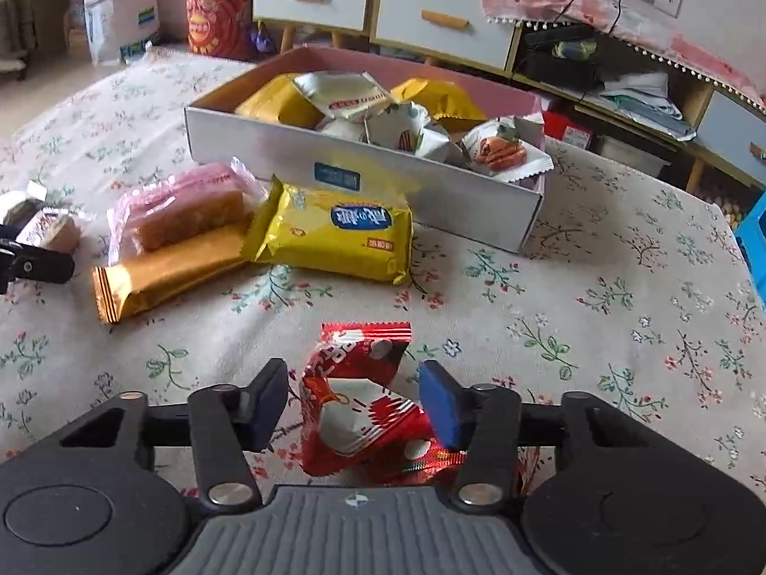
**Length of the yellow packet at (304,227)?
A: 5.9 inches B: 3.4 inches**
B

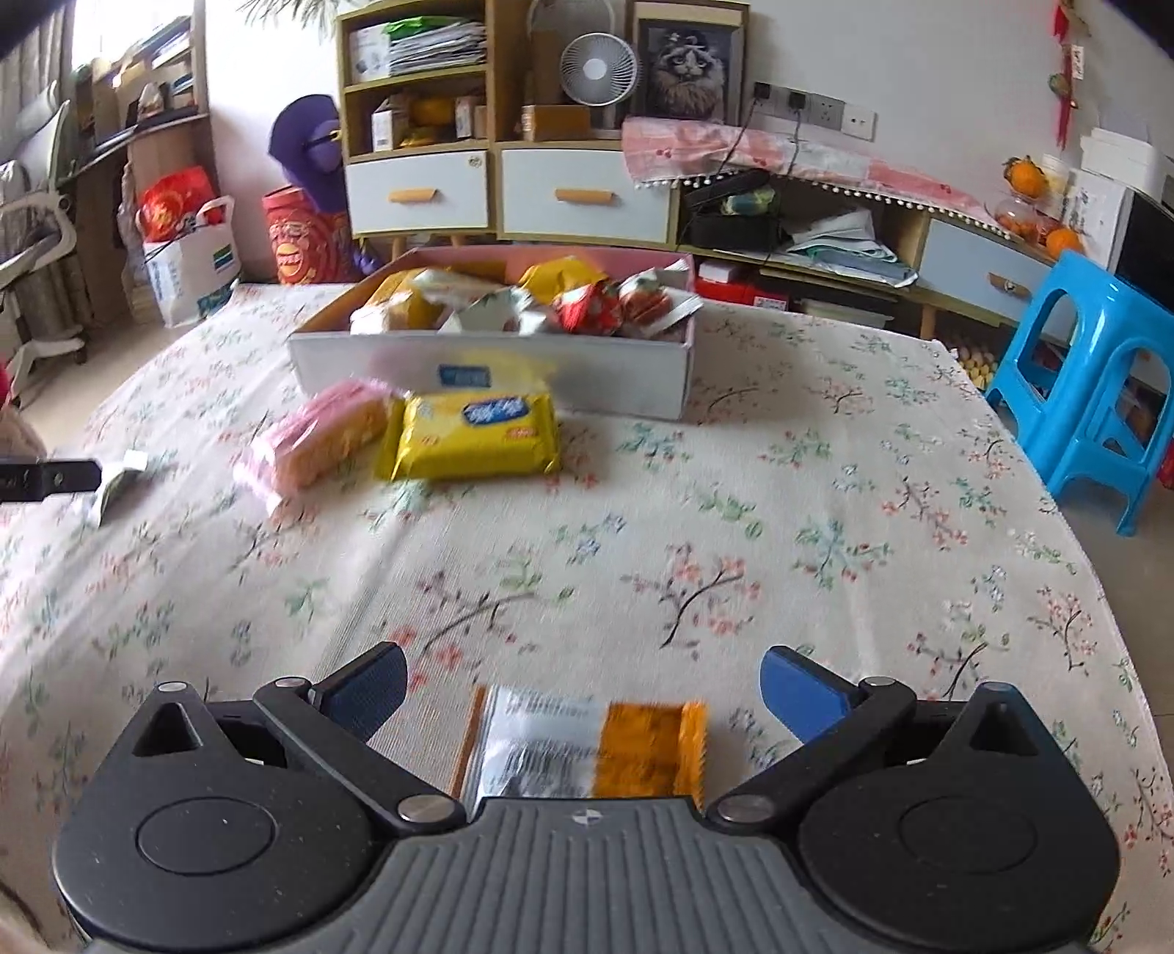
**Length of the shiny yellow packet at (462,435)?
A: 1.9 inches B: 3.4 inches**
B

